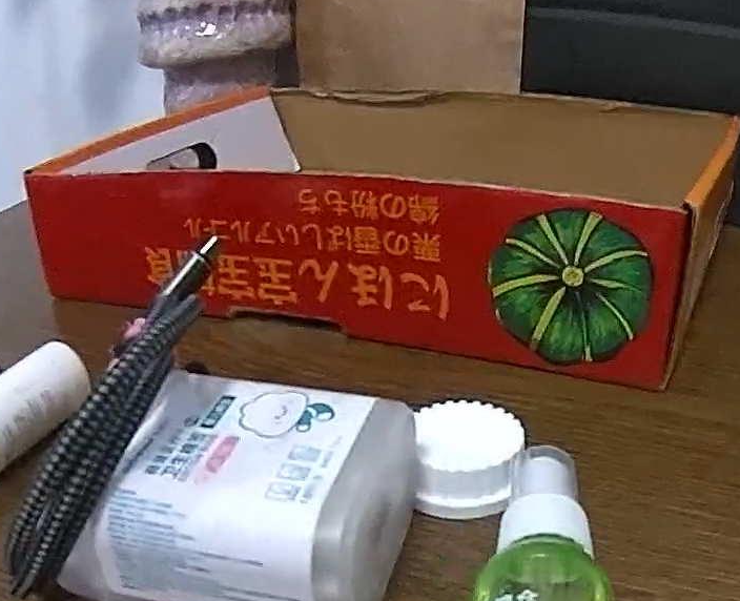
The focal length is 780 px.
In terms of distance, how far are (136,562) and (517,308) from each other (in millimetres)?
168

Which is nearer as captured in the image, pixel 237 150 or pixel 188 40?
pixel 237 150

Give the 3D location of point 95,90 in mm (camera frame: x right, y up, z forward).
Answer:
(-321, 251, 845)

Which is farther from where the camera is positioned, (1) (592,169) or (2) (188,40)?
(2) (188,40)

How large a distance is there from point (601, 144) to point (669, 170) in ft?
0.147

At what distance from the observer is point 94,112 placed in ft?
2.809

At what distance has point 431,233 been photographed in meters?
0.288

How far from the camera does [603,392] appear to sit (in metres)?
0.274

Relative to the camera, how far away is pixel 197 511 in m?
0.165

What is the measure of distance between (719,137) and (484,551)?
1.091 ft

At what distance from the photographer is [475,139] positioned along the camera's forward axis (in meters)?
0.510

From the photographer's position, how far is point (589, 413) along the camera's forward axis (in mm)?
263

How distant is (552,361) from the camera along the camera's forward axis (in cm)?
28.6

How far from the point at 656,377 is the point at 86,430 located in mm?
197

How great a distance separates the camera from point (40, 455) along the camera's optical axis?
0.267m

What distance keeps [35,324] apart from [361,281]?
0.191 metres

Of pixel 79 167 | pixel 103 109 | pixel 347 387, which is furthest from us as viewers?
pixel 103 109

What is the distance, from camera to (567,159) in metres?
0.483

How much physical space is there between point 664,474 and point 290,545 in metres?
0.129

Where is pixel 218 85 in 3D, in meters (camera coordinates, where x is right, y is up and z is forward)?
(-0.131, 0.182, 0.632)

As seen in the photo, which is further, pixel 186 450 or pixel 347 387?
pixel 347 387

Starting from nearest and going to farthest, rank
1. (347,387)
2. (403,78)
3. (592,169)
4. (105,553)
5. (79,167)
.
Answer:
(105,553)
(347,387)
(79,167)
(592,169)
(403,78)

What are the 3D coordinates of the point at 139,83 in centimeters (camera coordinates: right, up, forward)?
(-25.6, 24.3, 81.0)
